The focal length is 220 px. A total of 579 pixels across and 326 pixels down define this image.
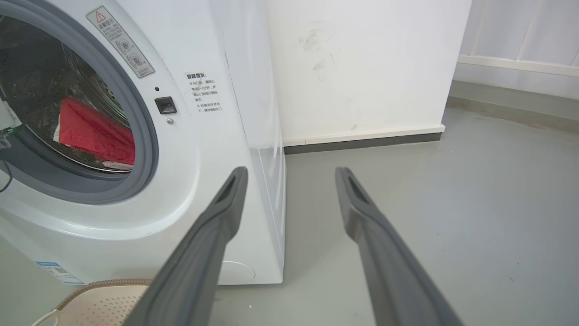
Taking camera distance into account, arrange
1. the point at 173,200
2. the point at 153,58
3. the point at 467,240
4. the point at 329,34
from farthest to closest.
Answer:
the point at 329,34 → the point at 467,240 → the point at 173,200 → the point at 153,58

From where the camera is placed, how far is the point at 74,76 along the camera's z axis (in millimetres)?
600

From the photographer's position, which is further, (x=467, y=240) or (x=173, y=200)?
(x=467, y=240)

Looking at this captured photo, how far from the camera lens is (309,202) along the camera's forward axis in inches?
30.89

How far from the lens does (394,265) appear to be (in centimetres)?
6.6

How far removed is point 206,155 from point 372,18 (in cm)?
72.6

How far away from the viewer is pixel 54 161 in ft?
1.43

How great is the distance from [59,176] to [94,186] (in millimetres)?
73

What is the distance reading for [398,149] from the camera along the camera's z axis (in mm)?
964

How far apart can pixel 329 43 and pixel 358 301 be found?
2.559 feet

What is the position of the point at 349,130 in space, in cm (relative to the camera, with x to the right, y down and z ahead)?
(26.7, -13.1, 95.7)

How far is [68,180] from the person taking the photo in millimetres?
417

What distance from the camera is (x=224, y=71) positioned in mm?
253

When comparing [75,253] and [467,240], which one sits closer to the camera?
[75,253]

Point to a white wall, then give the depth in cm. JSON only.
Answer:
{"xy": [362, 68], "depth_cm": 81.1}

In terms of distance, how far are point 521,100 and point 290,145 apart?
1.20m

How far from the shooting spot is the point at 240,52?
12.38 inches

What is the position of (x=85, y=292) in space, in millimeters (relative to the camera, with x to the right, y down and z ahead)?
(-428, 280, 444)
